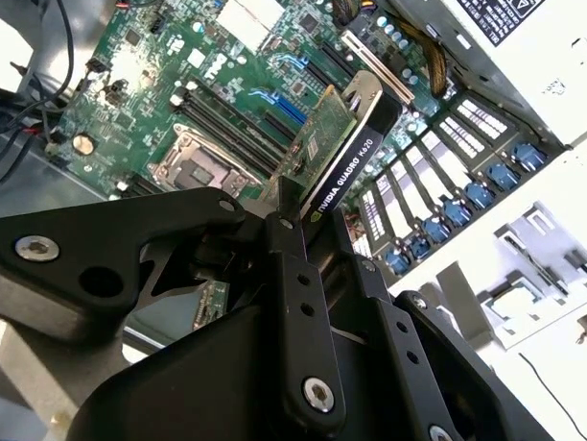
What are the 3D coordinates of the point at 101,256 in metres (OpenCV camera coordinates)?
(-0.037, 0.007, 0.071)

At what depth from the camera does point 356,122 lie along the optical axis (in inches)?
4.98

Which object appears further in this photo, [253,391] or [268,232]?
[268,232]

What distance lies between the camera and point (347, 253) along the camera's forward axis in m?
0.124

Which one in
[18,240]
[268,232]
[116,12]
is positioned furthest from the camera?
[116,12]

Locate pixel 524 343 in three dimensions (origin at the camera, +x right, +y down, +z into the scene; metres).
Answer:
(0.347, 0.185, 0.567)

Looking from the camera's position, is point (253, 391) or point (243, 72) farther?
point (243, 72)

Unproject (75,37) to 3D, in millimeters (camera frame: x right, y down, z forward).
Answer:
(-201, -168, 345)

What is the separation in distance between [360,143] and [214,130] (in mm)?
279

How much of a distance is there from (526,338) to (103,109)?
0.634 meters

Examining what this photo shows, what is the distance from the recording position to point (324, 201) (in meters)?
0.136

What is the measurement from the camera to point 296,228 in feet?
0.394

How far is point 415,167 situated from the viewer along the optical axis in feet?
1.159

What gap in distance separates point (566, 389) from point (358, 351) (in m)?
0.754

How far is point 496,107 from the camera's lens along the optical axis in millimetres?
303

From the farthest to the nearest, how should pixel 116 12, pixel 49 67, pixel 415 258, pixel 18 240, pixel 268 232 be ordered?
pixel 49 67
pixel 116 12
pixel 415 258
pixel 268 232
pixel 18 240

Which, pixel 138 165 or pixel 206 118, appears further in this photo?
pixel 138 165

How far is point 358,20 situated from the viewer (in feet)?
1.058

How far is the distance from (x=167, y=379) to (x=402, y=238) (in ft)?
0.904

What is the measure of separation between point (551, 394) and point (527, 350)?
0.128 meters

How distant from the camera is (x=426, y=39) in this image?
0.299 m

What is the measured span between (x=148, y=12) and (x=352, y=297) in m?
0.332

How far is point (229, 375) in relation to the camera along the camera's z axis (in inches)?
2.66
